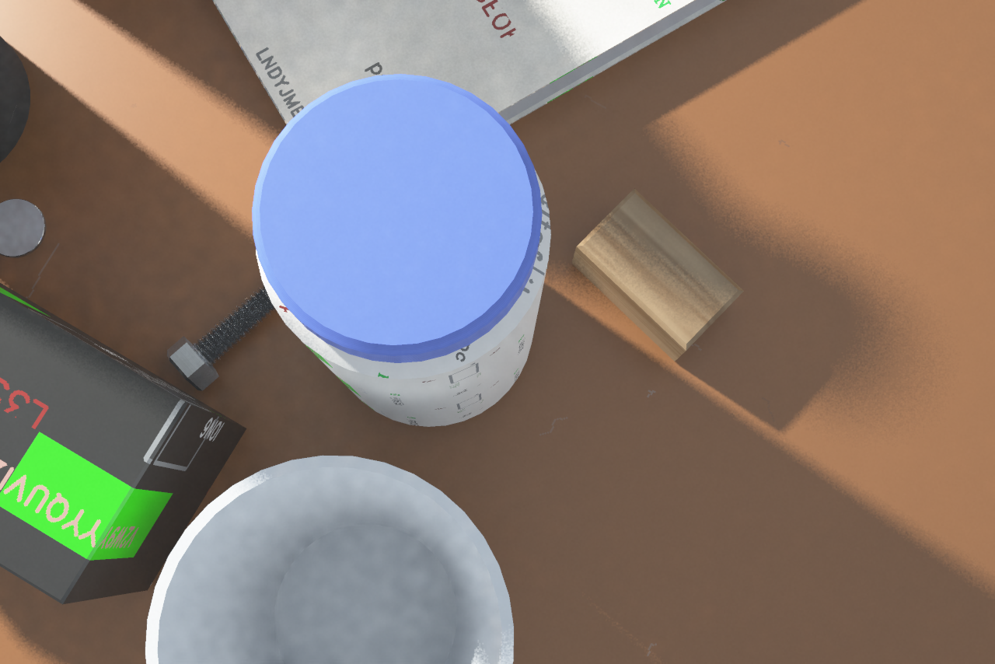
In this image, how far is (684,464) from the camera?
0.408 meters

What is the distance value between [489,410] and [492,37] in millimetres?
123

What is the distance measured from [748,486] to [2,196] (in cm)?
26.9

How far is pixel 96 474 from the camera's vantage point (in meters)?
0.325

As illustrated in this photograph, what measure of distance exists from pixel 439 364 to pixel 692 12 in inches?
8.19

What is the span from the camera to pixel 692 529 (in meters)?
0.404

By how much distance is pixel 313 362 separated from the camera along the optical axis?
41.3 centimetres

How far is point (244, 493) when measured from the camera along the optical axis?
31.6cm

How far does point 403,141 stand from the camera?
0.267m

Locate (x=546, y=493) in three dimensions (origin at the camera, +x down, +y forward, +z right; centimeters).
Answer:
(5.3, 40.6, 1.6)

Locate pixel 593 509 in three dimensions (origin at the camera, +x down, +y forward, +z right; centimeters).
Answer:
(5.8, 40.5, 3.1)

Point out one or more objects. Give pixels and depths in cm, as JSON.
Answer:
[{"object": "block", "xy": [654, 274], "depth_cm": 39.0}, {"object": "bolt", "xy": [218, 341], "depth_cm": 40.2}]

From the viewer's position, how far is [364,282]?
26.2cm

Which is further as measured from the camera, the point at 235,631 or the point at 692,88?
the point at 692,88

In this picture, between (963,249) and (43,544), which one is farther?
(963,249)

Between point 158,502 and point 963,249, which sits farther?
point 963,249

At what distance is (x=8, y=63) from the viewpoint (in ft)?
1.346

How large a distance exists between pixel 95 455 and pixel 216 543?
39 millimetres
